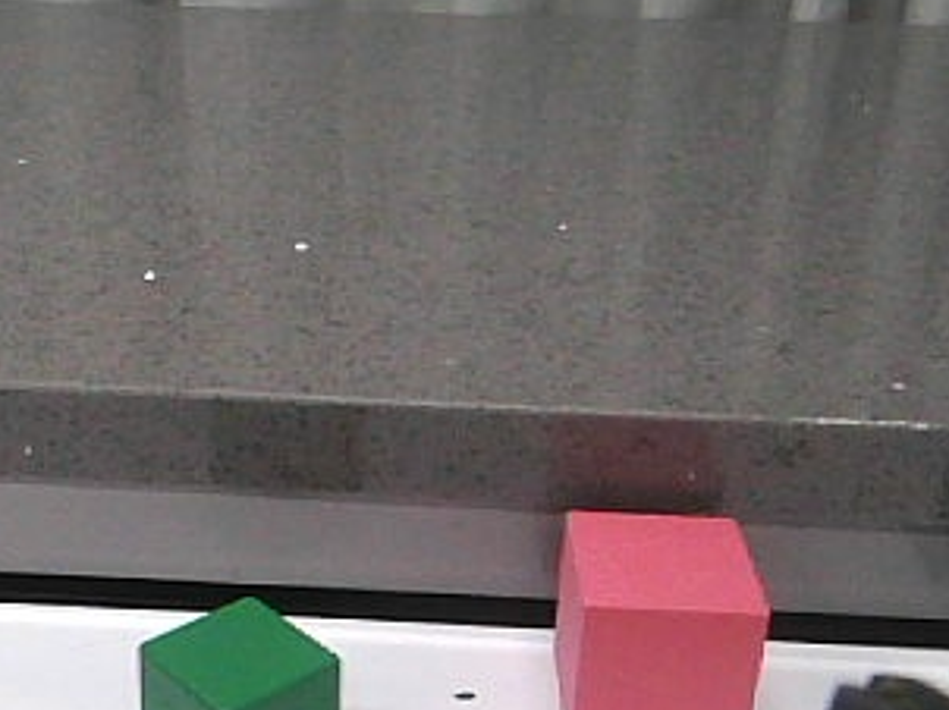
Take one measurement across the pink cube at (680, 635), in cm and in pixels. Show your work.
True size ≈ 6.8 cm
Endpoints: (556, 628), (763, 640)
Size in the image = √((763 - 556)² + (640 - 628)²) = 207 px
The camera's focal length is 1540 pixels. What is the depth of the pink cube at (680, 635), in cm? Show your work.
Depth = focal length × true size / size in the image = 1540 × 6.8 / 207 = 50.6 cm
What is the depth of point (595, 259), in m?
0.68
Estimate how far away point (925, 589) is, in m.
0.57
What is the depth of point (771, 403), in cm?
55.3
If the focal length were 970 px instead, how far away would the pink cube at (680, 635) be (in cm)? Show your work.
Depth = focal length × true size / size in the image = 970 × 6.8 / 207 = 31.9 cm
